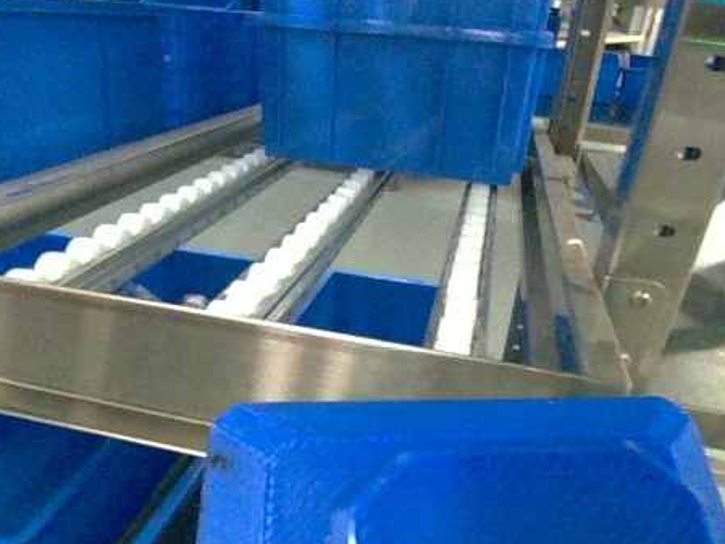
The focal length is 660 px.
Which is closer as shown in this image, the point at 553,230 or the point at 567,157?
the point at 553,230

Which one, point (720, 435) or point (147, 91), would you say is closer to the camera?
point (720, 435)

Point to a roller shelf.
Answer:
(359, 221)

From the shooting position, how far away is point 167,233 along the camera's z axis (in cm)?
59.3

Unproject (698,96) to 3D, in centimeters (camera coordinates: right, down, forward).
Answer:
(18.3, -9.6, 36.2)

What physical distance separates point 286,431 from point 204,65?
0.942 m

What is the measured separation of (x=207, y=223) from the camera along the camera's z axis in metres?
0.675

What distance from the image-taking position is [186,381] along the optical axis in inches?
14.80

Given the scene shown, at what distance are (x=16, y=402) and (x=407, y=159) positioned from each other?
1.703 ft

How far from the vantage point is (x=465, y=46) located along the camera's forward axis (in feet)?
2.391

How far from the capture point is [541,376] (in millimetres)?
332

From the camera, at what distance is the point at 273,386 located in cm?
36.3

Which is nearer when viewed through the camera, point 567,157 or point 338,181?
point 338,181

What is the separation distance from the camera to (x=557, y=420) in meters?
0.072

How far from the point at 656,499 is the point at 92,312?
1.164 feet

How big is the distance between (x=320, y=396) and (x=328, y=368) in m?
0.019

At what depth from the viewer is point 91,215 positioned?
24.29 inches

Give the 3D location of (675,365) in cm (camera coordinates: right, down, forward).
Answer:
(26.6, 8.0, 55.0)
